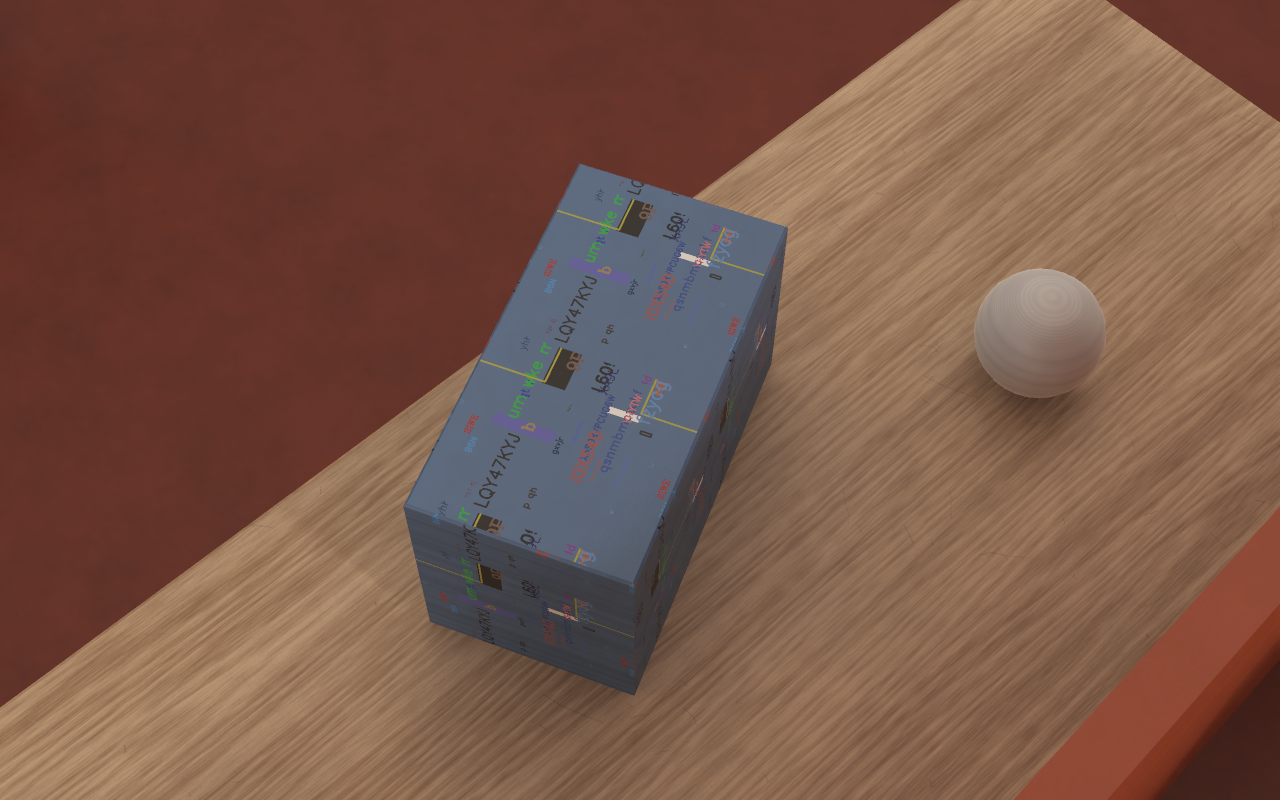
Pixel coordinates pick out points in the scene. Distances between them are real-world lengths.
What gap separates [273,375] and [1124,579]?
1.068 m

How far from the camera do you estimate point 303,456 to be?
1.456m

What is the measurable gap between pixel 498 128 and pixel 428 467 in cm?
120.3

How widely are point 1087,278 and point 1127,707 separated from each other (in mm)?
331

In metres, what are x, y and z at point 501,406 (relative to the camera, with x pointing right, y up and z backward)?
(-0.037, -0.002, -0.475)

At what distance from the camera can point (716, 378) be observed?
0.480 metres

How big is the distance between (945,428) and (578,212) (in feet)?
0.451

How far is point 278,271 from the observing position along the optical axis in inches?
61.08

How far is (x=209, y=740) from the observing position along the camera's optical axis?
50.3cm

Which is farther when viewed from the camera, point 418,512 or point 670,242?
point 670,242

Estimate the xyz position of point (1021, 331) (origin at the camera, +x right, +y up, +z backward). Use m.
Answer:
(0.114, 0.020, -0.534)

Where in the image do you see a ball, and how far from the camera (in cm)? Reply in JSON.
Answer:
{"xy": [1040, 333], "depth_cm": 53.2}

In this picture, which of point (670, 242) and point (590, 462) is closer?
point (590, 462)

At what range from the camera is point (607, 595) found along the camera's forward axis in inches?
18.07

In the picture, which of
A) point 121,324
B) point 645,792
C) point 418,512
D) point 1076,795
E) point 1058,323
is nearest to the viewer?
point 1076,795

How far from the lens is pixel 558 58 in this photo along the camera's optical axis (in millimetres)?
1680

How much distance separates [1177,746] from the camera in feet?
1.136

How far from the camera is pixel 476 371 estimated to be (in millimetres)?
481
